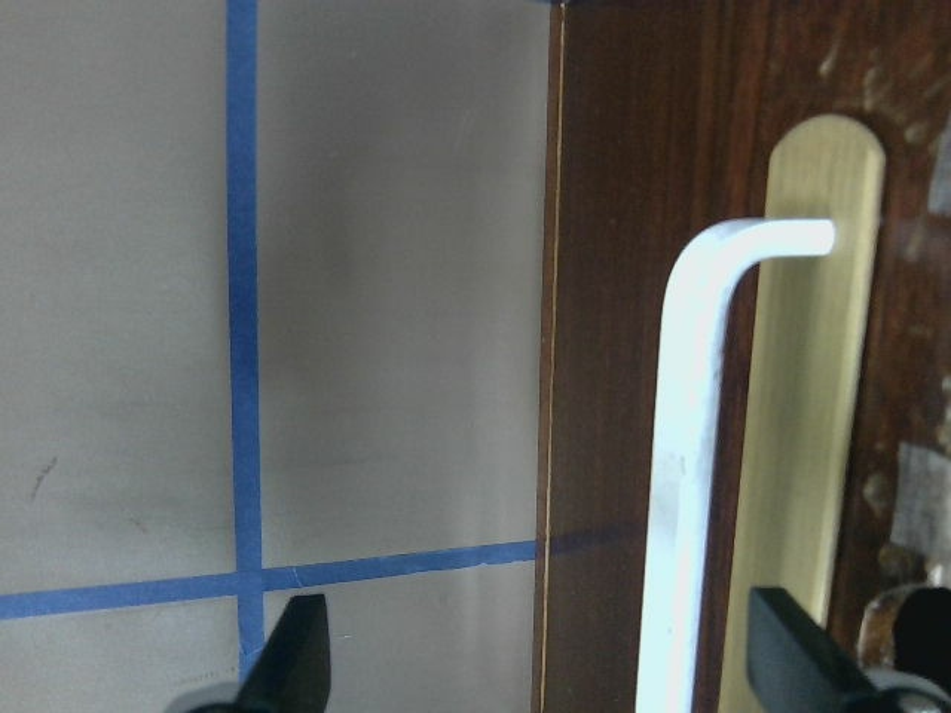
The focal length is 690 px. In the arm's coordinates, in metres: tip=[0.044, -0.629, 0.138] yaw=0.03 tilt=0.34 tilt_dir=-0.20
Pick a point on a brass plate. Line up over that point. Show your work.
Brass plate: pixel (812, 446)
Where the gripper would land: (402, 438)
Offset right in the picture: about 0.057 m
Offset up in the picture: about 0.038 m
Picture right, in the arm's axes = (cos(yaw), sin(yaw)) = (cos(0.03), sin(0.03)) = (1.000, 0.030)
Picture up, in the arm's axes = (-sin(yaw), cos(yaw)) = (-0.030, 1.000)
Move = offset right * picture right + offset up * picture up = 0.057 * (1.000, 0.030) + 0.038 * (-0.030, 1.000) = (0.056, 0.040) m
Goal = tip + move = (0.044, -0.629) + (0.056, 0.040) = (0.100, -0.589) m
Distance to move = sqrt(0.056^2 + 0.040^2) = 0.069 m
Lined up already (within 0.02 m)? 0.069 >= 0.02, so no
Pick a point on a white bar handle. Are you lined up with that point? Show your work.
White bar handle: pixel (687, 489)
Where the gripper would land: (402, 438)
Offset right in the picture: about 0.028 m
Offset up in the picture: about 0.031 m (measured parallel to the ground, though from here the point appears below the landing spot)
Picture right, in the arm's axes = (cos(yaw), sin(yaw)) = (cos(0.03), sin(0.03)) = (1.000, 0.030)
Picture up, in the arm's axes = (-sin(yaw), cos(yaw)) = (-0.030, 1.000)
Move = offset right * picture right + offset up * picture up = 0.028 * (1.000, 0.030) + 0.031 * (-0.030, 1.000) = (0.027, 0.032) m
Goal = tip + move = (0.044, -0.629) + (0.027, 0.032) = (0.071, -0.597) m
Distance to move = sqrt(0.027^2 + 0.032^2) = 0.042 m
Lined up (within 0.02 m)? 0.042 >= 0.02, so no
